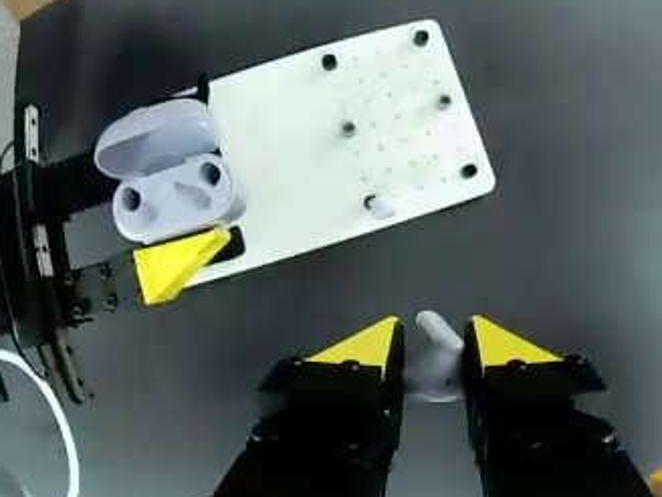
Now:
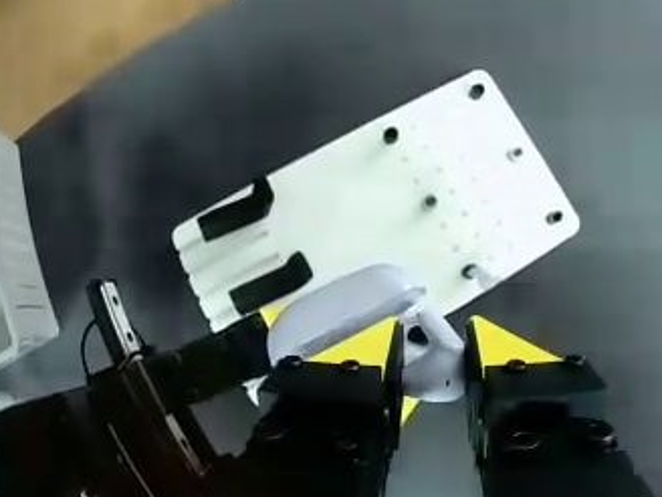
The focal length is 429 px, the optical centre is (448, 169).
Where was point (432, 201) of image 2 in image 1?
[351, 128]
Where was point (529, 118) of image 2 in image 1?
[470, 73]
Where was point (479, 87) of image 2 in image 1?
[423, 34]
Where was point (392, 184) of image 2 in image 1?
[319, 107]
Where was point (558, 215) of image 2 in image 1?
[472, 169]
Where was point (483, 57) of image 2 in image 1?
[442, 11]
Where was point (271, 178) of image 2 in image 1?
[213, 83]
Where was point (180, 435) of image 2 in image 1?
[44, 242]
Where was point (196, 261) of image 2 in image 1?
hidden
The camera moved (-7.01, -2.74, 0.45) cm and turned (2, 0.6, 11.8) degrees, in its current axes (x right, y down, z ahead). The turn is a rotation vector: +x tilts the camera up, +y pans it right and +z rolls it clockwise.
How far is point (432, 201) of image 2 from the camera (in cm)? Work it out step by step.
In image 1: (351, 128)
Lens distortion: small
With the camera's turn undone = (351, 128) rotated by (-2, -0.6, -11.8) degrees = (342, 164)
Shift in x = 342 − 432 = -90 px
Pixels from centre = 342 − 448 = -106 px
Depth = (focal length × move right − pixels from centre × move ahead) ÷ shift = (429 × (-7.01) − (-106) × 0.45) ÷ (-90) = (-3007.29 − (-47.7)) ÷ (-90) = -2959.59 ÷ (-90) = 32.9 cm
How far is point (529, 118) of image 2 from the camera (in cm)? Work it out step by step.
In image 1: (470, 73)
Lens distortion: small
With the camera's turn undone = (470, 73) rotated by (-2, -0.6, -11.8) degrees = (447, 87)
Shift in x = 447 − 529 = -82 px
Pixels from centre = 447 − 448 = -1 px
Depth = (focal length × move right − pixels from centre × move ahead) ÷ shift = (429 × (-7.01) − (-1) × 0.45) ÷ (-82) = (-3007.29 − (-0.45)) ÷ (-82) = -3006.84 ÷ (-82) = 36.7 cm
